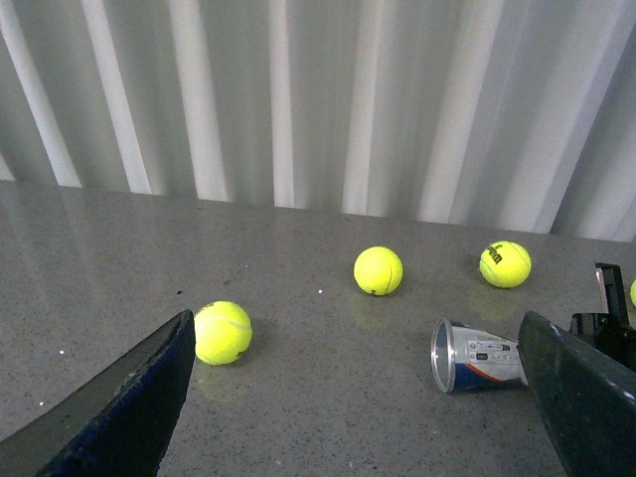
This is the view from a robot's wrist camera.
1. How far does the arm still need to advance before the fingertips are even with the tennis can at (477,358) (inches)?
7.6 in
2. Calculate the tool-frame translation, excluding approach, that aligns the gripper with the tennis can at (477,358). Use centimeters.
Right 14.3 cm; down 21.1 cm
